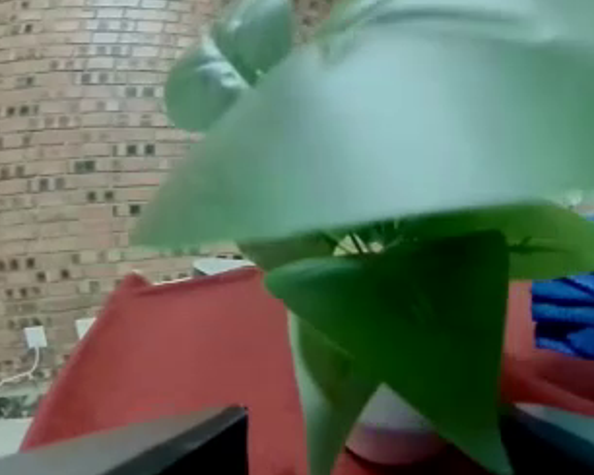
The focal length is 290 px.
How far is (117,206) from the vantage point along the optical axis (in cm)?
132.0

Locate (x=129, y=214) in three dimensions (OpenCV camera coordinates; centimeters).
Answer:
(-76.7, -11.1, 133.8)

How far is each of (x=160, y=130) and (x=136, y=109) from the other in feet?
0.488

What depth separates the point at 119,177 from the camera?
1311 mm

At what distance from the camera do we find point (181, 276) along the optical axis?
1.442m

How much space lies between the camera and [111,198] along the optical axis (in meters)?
1.309

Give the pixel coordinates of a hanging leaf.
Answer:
(426,336)

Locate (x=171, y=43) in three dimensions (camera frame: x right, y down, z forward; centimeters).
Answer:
(-64.3, -92.5, 132.4)

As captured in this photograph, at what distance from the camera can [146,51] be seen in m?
1.290

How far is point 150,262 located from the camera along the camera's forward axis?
138.7 cm

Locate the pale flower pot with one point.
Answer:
(381, 444)

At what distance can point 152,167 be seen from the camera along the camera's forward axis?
1.358 metres

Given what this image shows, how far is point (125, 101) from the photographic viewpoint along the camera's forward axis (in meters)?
1.285
